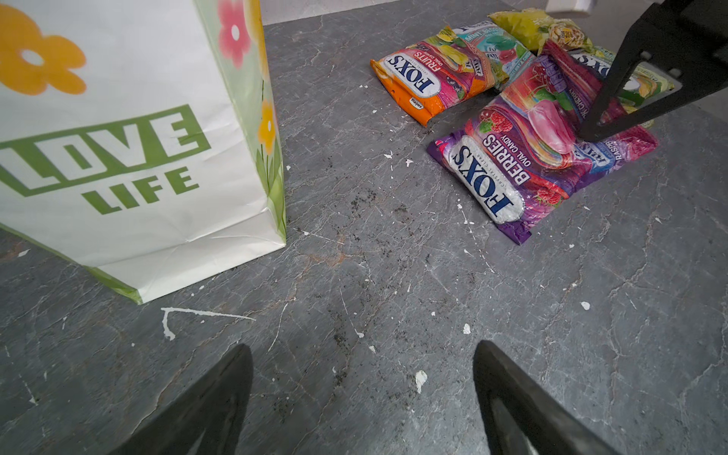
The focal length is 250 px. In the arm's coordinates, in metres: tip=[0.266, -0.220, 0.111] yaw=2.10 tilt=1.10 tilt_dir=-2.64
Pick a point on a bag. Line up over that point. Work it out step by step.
Bag: pixel (142, 163)
Spot straight below the gripper: (352, 387)
Gap right in the image ~ -0.103 m
Gap up in the image ~ 0.074 m
Image right, in the arm's axes = (cos(yaw), sin(yaw)) = (cos(2.10), sin(2.10)) = (-0.505, 0.863)
Image up, in the arm's axes = (-sin(yaw), cos(yaw)) = (-0.863, -0.505)
Move = gap right * image right + gap up * image up = -0.103 * (-0.505, 0.863) + 0.074 * (-0.863, -0.505) = (-0.012, -0.126) m
New position = tip + move = (0.266, -0.220) + (-0.012, -0.126) = (0.254, -0.346) m
Length of the move = sqrt((-0.012)**2 + (-0.126)**2) = 0.127 m
Already lined up (within 0.02 m)? 0.127 >= 0.02, so no
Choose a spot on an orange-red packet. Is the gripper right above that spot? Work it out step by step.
Orange-red packet: pixel (441, 70)
Spot straight below the gripper: (352, 387)
Gap right in the image ~ 0.108 m
Gap up in the image ~ 0.326 m
Image right, in the arm's axes = (cos(yaw), sin(yaw)) = (cos(2.10), sin(2.10)) = (-0.505, 0.863)
Image up, in the arm's axes = (-sin(yaw), cos(yaw)) = (-0.863, -0.505)
Move = gap right * image right + gap up * image up = 0.108 * (-0.505, 0.863) + 0.326 * (-0.863, -0.505) = (-0.336, -0.071) m
New position = tip + move = (0.266, -0.220) + (-0.336, -0.071) = (-0.070, -0.291) m
Length of the move = sqrt((-0.336)**2 + (-0.071)**2) = 0.343 m
Lined up (within 0.02 m)? 0.343 >= 0.02, so no
